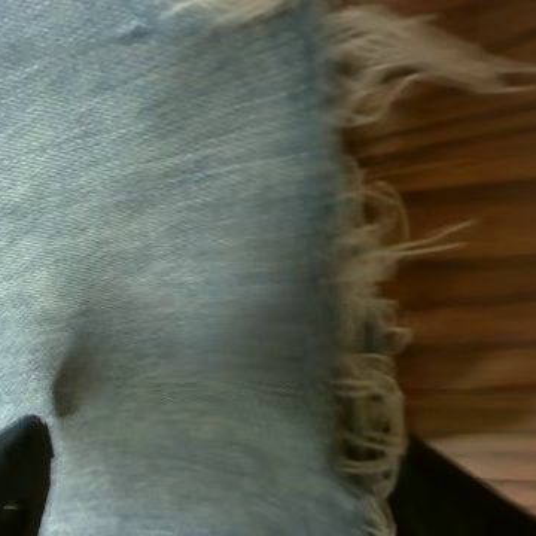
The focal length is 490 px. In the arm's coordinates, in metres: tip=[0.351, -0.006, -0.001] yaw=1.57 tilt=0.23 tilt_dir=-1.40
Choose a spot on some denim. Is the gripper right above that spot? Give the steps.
Denim: at (34, 171)
Going straight down, the gripper lands at: (203, 443)
Error right in the picture ≈ -0.031 m
Error up in the picture ≈ 0.050 m
Picture right, in the arm's axes = (cos(yaw), sin(yaw)) = (cos(1.57), sin(1.57)) = (0.001, 1.000)
Picture up, in the arm's axes = (-sin(yaw), cos(yaw)) = (-1.000, 0.001)
Move = error right × picture right + error up × picture up = -0.031 × (0.001, 1.000) + 0.050 × (-1.000, 0.001) = (-0.050, -0.031) m
New position = tip + move = (0.351, -0.006) + (-0.050, -0.031) = (0.301, -0.037) m
Distance to move = √((-0.050)² + (-0.031)²) = 0.059 m
Lined up (within 0.02 m)? 0.059 ≥ 0.02, so no
